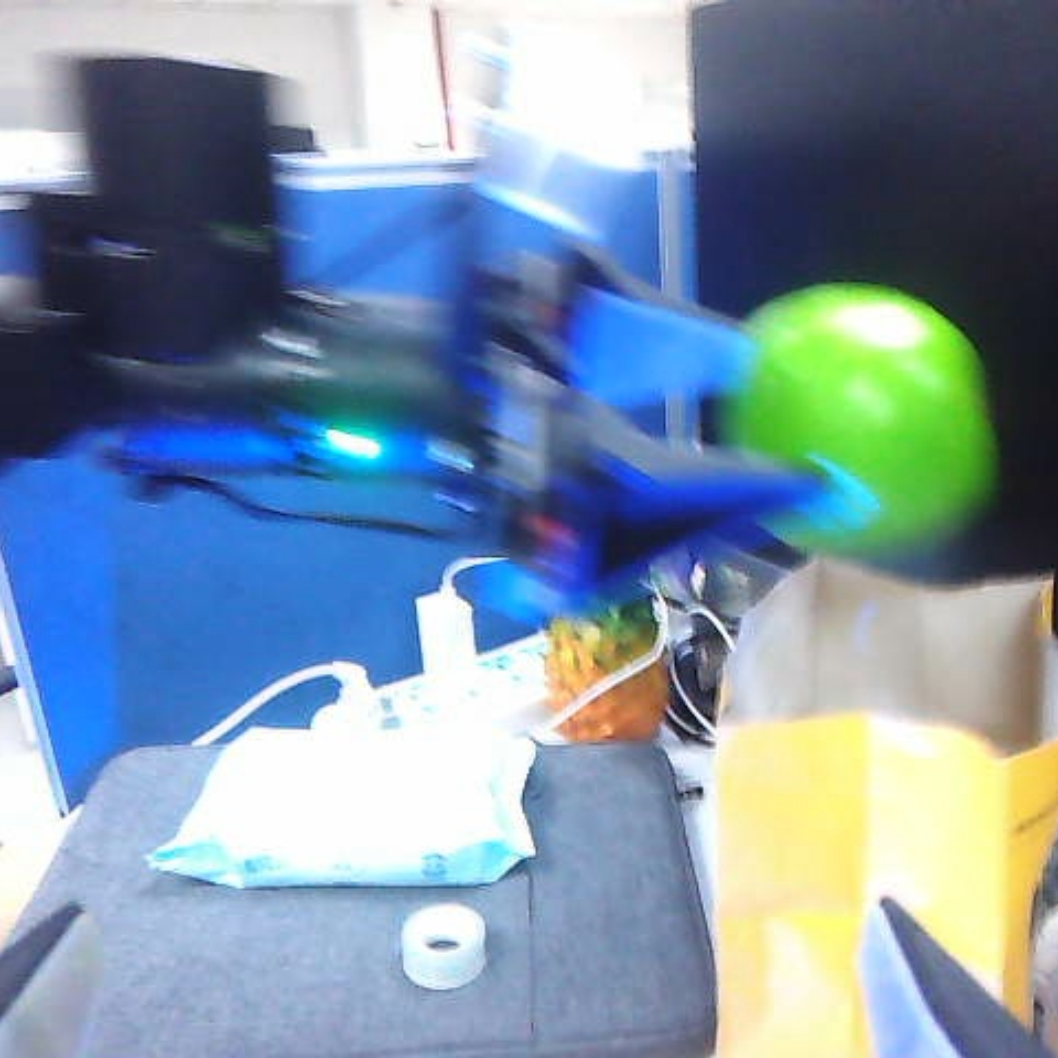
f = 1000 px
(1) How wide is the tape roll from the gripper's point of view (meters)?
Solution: 0.048 meters
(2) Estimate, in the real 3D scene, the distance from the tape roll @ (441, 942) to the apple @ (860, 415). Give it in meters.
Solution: 0.422 meters
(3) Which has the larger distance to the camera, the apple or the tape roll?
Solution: the tape roll
